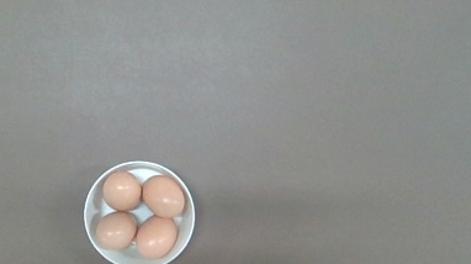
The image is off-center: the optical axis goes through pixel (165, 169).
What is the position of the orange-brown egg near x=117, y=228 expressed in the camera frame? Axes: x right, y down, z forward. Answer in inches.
(-2.0, 2.5, 20.2)
